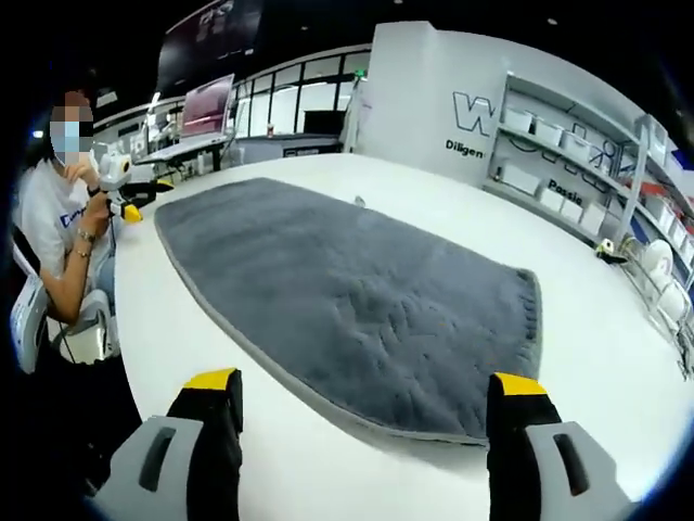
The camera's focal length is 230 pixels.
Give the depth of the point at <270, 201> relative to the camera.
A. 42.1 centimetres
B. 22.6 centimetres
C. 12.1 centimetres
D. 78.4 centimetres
A. 42.1 centimetres
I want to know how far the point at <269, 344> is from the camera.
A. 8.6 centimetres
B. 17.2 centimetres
B. 17.2 centimetres
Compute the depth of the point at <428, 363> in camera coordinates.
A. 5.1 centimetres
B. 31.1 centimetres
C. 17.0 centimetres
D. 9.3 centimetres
C. 17.0 centimetres
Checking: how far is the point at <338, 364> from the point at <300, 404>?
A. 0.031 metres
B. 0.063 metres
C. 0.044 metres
C. 0.044 metres
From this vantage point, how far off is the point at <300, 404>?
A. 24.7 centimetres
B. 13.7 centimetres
B. 13.7 centimetres
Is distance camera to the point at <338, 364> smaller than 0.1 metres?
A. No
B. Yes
A. No
